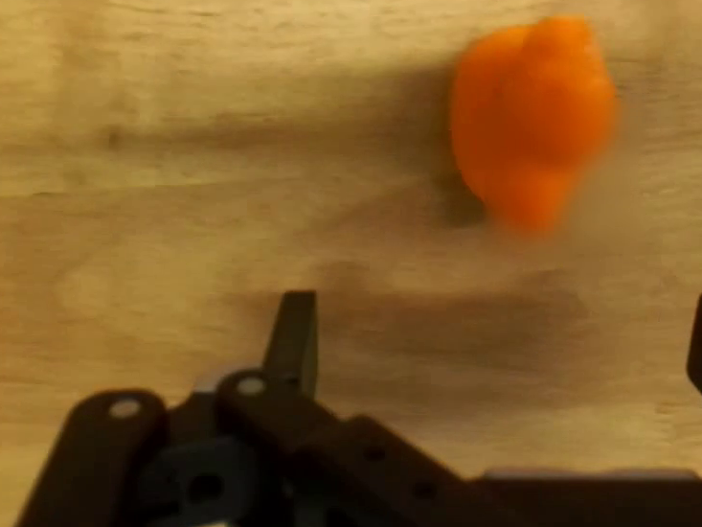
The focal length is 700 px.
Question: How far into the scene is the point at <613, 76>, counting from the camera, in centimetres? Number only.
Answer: 18.2

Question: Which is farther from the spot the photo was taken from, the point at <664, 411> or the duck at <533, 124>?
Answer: point at <664, 411>

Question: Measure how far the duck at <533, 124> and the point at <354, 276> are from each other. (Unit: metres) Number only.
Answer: 0.076

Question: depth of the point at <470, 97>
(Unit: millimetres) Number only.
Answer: 164

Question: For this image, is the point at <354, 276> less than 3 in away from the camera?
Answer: No.

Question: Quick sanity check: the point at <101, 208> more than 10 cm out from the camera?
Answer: Yes.

